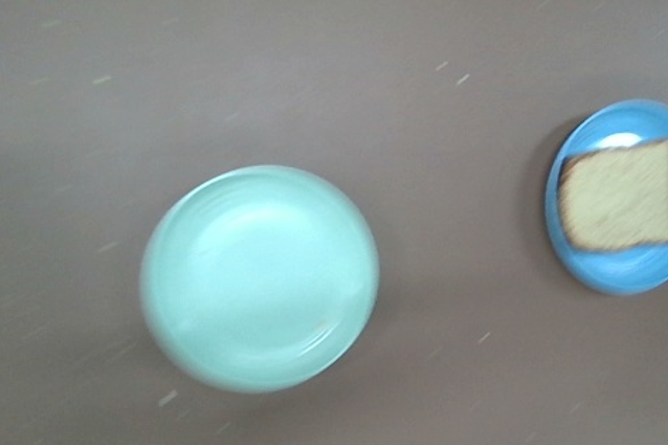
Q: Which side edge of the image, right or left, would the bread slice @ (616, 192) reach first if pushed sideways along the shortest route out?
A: right
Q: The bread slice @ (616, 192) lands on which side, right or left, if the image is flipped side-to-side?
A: left
